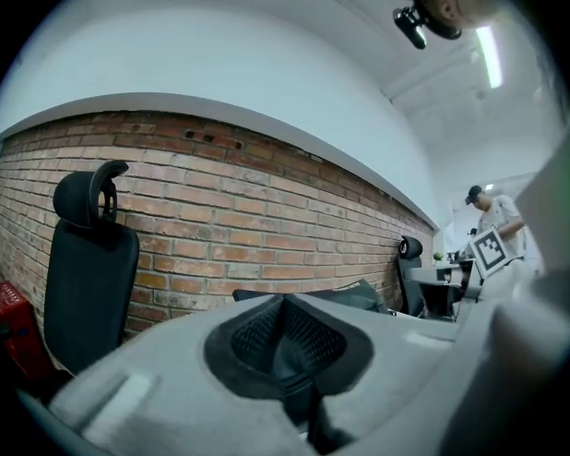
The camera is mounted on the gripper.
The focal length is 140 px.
Pixel <240, 150> sits 0.48 m from the camera.
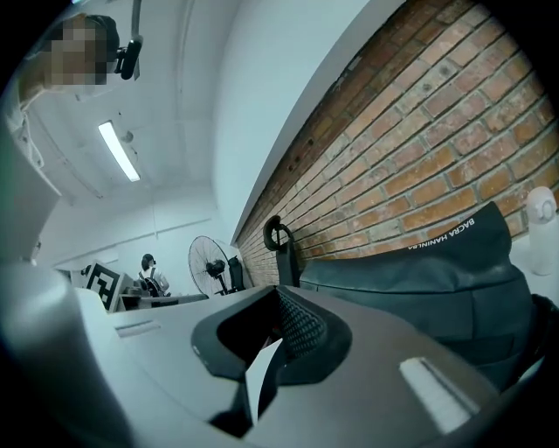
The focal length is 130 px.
Pixel <192, 170> sits 2.35 m from the camera.
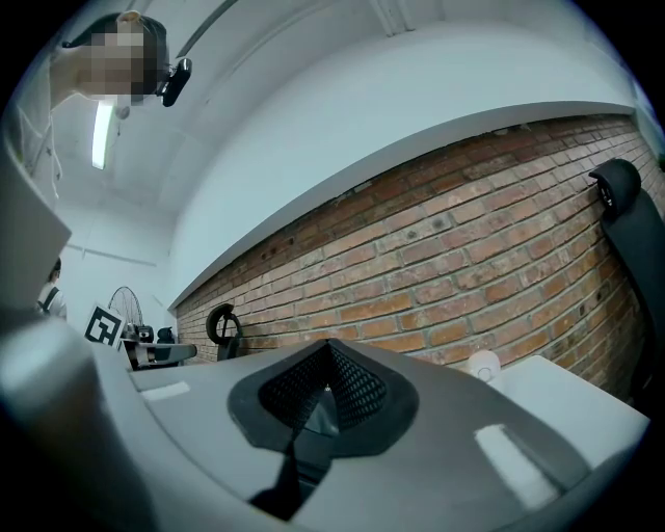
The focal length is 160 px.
Pixel <449, 144> sits 0.40 m from the camera.
